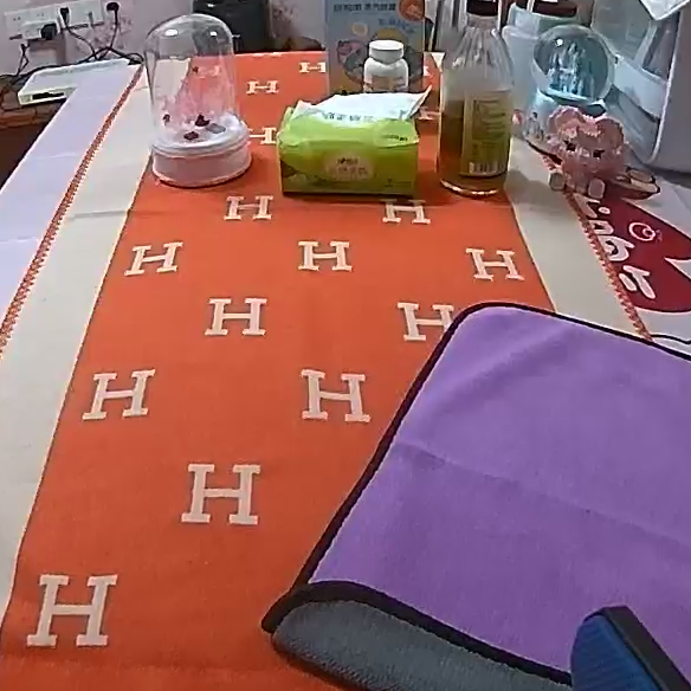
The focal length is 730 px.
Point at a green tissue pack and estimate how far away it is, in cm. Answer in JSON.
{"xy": [346, 147], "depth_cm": 66.2}
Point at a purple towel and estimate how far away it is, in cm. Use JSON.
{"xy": [556, 472], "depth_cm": 43.0}
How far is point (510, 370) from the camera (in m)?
0.496
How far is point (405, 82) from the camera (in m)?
0.779
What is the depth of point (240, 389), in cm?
51.0
